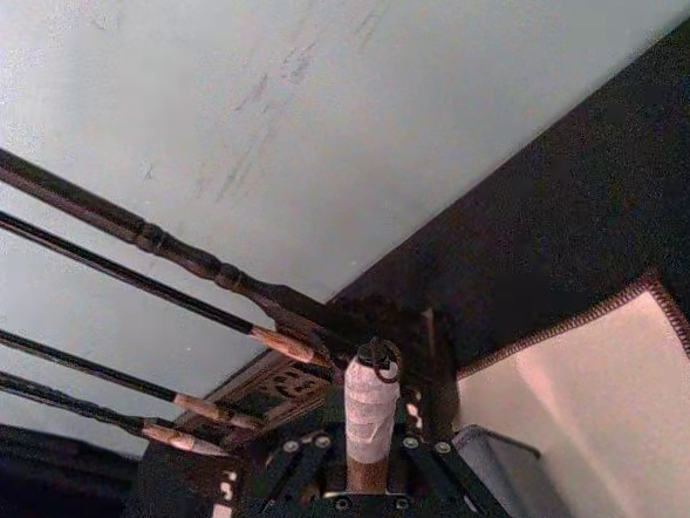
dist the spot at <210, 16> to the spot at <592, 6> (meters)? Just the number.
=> 0.24
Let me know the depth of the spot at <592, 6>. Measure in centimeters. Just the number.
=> 28
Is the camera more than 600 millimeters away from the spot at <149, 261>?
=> No
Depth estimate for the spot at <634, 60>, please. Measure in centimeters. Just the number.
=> 29
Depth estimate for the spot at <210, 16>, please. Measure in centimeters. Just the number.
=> 29
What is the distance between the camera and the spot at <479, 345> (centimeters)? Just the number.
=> 30
